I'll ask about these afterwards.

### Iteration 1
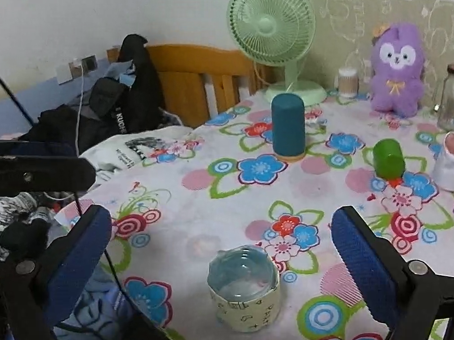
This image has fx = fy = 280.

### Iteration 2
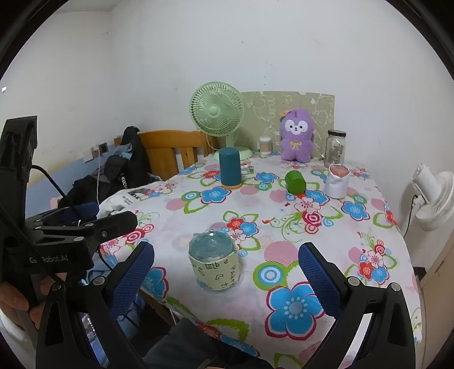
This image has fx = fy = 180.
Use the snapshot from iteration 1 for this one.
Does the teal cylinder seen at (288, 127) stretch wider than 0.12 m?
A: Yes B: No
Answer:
B
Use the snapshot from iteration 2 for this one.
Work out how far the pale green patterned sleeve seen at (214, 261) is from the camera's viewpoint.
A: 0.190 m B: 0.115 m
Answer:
A
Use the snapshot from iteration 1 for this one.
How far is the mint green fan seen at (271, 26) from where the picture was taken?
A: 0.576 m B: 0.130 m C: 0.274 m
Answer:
A
